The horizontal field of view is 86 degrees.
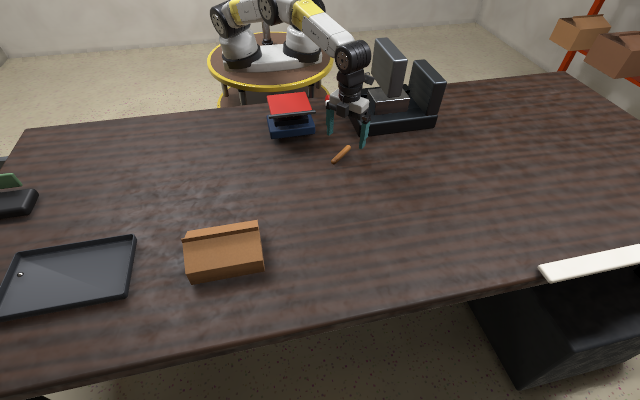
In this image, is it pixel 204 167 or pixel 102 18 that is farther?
pixel 102 18

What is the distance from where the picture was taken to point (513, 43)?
383.5cm

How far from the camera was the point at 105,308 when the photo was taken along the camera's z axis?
2.574ft

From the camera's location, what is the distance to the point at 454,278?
0.85 m

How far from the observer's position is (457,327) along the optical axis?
1636 millimetres

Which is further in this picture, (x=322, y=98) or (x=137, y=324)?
(x=322, y=98)

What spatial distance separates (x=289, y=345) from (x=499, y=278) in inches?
40.79

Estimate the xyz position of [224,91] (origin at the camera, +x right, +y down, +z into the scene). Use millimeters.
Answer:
(-483, -548, 1742)

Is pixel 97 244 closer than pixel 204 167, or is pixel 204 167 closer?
pixel 97 244

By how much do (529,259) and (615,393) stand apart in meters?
1.11

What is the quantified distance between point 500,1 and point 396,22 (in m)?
1.16

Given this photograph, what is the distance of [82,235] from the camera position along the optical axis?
926mm

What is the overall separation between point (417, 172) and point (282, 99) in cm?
52.2

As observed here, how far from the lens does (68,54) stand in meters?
3.60

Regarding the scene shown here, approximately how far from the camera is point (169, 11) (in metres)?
3.54

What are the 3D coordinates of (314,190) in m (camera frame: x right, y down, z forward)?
(-0.017, -0.029, 1.055)

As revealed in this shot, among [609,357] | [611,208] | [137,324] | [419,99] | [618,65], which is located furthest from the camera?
[618,65]

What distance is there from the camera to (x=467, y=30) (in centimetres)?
419.4

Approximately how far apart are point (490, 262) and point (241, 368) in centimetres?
114.6

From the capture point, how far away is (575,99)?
4.751 ft

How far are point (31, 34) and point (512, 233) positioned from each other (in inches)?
178.81

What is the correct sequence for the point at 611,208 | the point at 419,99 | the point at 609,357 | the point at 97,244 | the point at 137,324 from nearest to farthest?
the point at 137,324 → the point at 97,244 → the point at 611,208 → the point at 419,99 → the point at 609,357

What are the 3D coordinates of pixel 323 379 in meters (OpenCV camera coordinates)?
(0.015, 0.767, 1.472)
